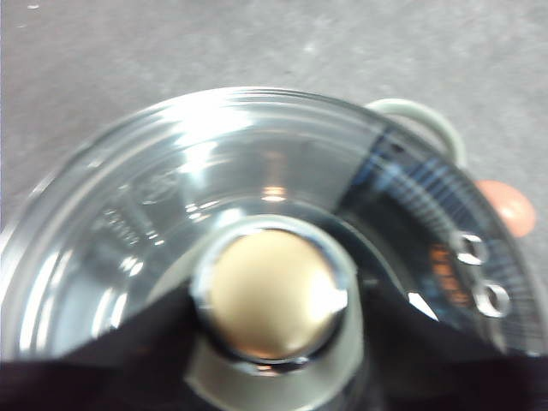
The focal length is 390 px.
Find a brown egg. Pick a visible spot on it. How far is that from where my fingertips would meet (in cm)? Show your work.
Where the fingertips would meet: at (280, 284), depth ~ 13.3 cm
Brown egg: at (515, 209), depth ~ 31.8 cm
Ahead = object depth - fingertip depth = 31.8 - 13.3 = 18.5 cm
Right of the fingertips ~ 19.1 cm
Down from the fingertips ~ -2.4 cm
Straight-line distance = sqrt(ahead**2 + right**2 + down**2) = sqrt(18.5**2 + 19.1**2 + (-2.4)**2) = 26.7 cm
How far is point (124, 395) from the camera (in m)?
0.08
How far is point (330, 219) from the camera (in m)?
0.25
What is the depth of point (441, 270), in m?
0.21
